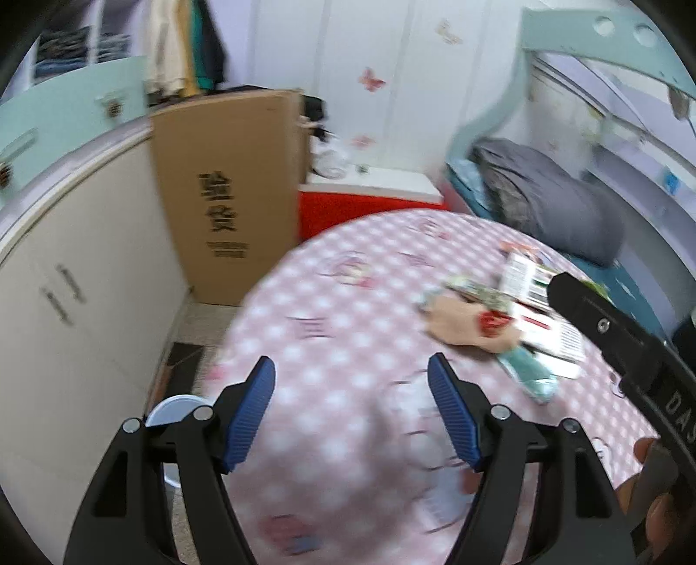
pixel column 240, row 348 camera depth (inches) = 7.4
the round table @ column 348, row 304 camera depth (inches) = 9.1
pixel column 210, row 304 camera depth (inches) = 42.8
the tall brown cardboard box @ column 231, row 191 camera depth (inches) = 28.8
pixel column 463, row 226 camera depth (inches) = 14.1
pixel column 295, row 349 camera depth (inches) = 7.6
